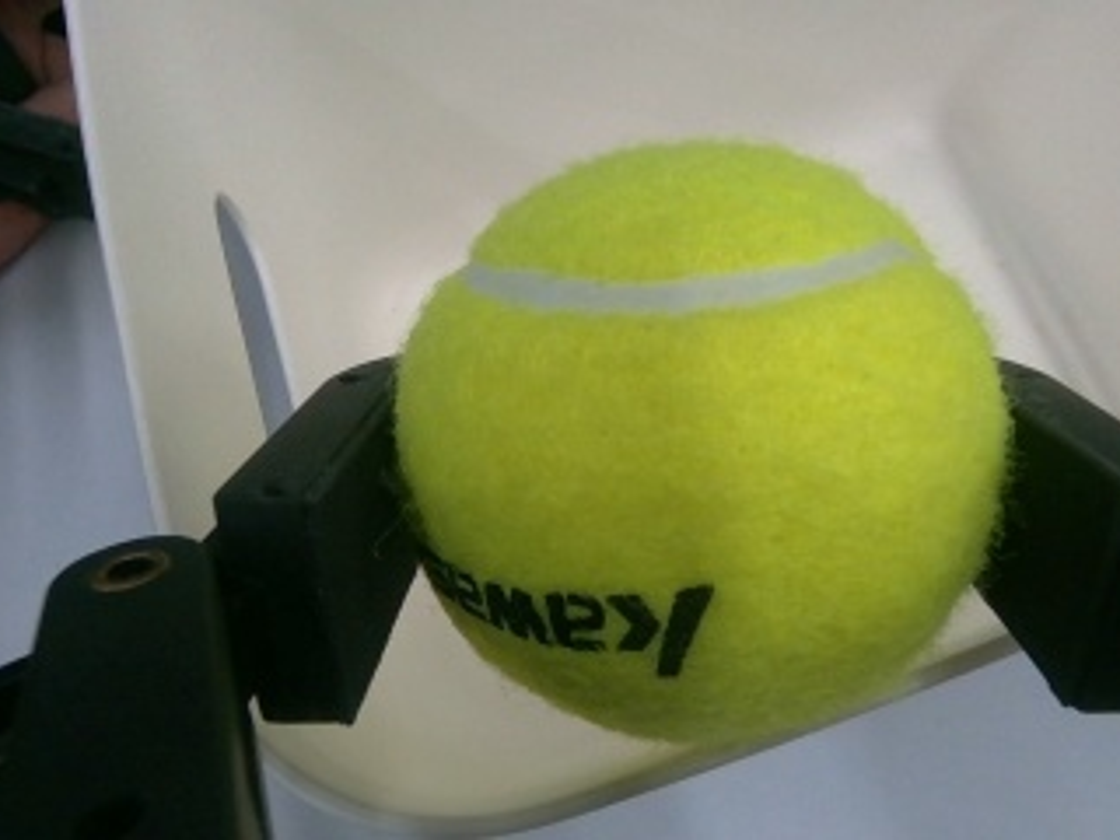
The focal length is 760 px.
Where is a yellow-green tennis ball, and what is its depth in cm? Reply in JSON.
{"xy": [708, 435], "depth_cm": 6.5}
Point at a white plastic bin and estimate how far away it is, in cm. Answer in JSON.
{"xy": [1107, 194], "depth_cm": 23.8}
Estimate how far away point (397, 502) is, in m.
0.09
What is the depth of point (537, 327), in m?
0.07
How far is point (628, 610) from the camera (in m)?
0.07
